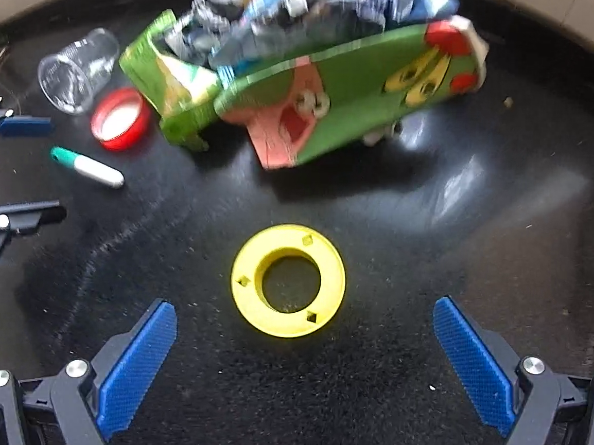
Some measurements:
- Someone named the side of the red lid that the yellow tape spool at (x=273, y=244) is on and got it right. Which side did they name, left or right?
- right
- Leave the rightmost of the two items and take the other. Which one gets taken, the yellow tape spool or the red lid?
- the red lid
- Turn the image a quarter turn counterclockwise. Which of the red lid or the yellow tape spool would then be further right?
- the yellow tape spool
